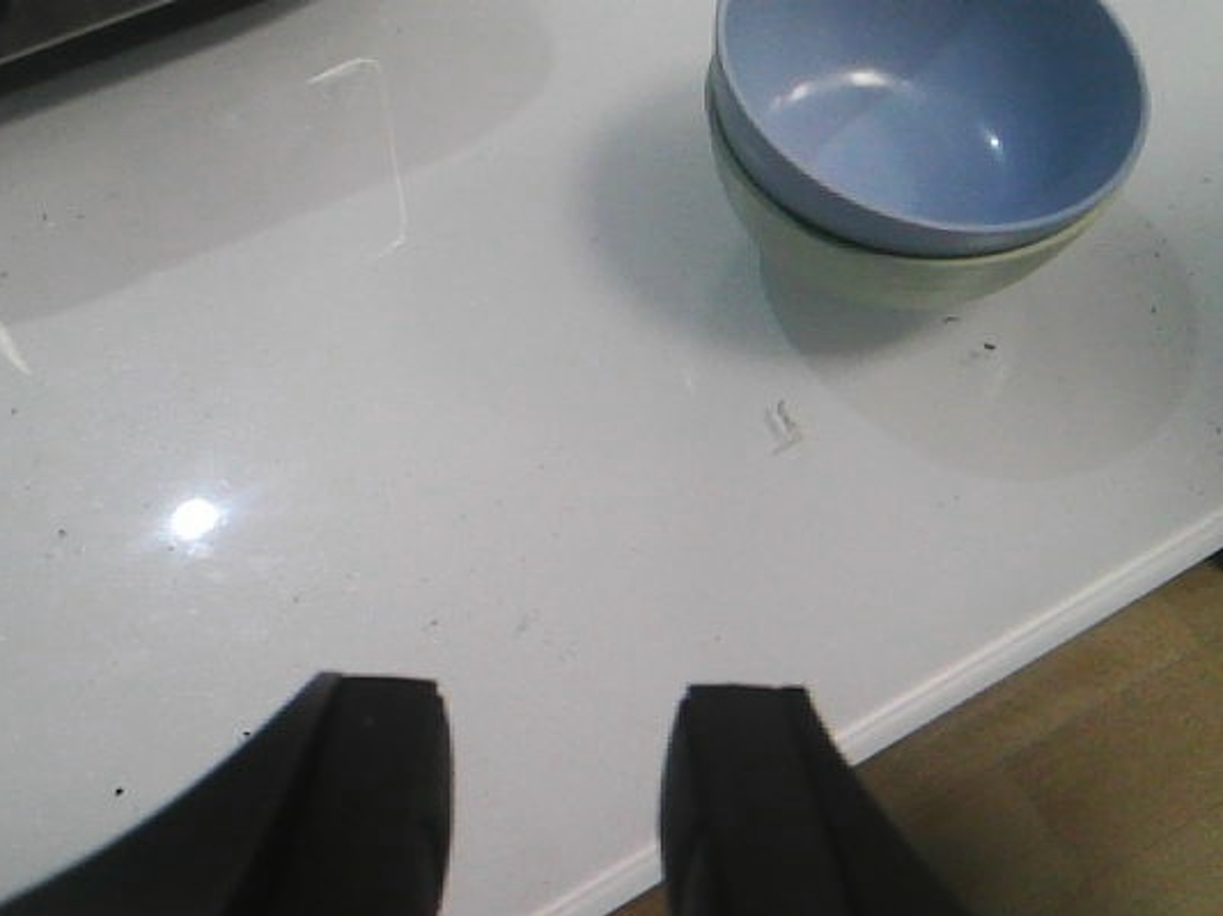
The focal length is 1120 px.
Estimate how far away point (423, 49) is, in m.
0.452
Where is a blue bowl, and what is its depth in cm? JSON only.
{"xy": [921, 127], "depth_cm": 39.8}
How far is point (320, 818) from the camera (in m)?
0.091
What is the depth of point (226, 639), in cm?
34.2
